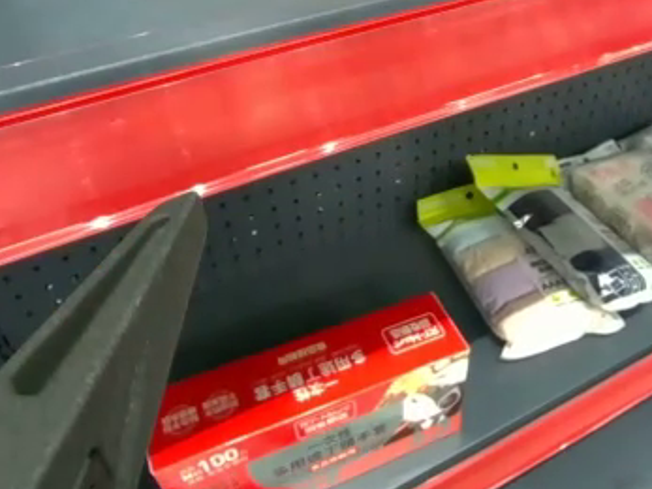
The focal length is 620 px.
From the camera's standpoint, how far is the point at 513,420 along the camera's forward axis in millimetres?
564

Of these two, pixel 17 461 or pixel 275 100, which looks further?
pixel 275 100

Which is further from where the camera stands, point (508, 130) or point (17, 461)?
point (508, 130)

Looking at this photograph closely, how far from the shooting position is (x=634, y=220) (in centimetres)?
67.2

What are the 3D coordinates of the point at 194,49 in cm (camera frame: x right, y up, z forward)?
(-3.9, 6.0, 19.4)

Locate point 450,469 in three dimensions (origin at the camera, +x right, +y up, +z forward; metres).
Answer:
(0.113, -0.202, 0.544)

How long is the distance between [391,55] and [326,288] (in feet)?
1.675

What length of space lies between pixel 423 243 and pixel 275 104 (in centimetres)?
55.7

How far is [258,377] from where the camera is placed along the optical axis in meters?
0.479

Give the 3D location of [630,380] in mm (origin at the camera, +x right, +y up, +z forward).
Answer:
(312, -140, 596)

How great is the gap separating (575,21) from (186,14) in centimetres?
15.0

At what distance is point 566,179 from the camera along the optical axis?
0.755 m

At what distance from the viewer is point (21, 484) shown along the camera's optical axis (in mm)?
71

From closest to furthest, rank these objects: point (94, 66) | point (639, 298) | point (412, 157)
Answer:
1. point (94, 66)
2. point (639, 298)
3. point (412, 157)

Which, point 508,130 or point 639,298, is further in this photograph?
point 508,130

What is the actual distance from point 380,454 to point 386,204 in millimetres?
320

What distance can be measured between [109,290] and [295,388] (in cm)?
37.5

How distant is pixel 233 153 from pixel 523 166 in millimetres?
585

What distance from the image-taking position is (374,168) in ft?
2.335

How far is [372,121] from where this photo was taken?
0.220m

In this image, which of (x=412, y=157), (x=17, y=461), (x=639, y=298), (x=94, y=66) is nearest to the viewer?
(x=17, y=461)

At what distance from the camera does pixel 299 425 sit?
1.501 ft

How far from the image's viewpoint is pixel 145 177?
7.86 inches
